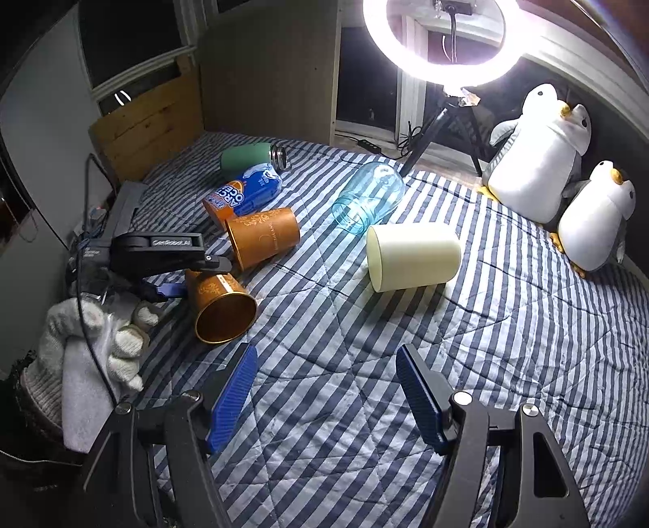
**Checking: how far is the cream cup from my camera right now? A rough figure will do. Spell it out. If it isn't there, say "N/A".**
twenty-four centimetres

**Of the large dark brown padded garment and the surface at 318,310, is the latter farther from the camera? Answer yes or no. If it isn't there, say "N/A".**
N/A

**Say the depth of the orange-and-blue cup. A rough figure will do. Spell it out. If it isn't there, say "N/A".**
thirty-five centimetres

**how much deeper in the frame is the surface at 482,291 than the striped bed at 365,385
A rough figure will do. Spell it out. If it isn't there, say "N/A".**
five centimetres

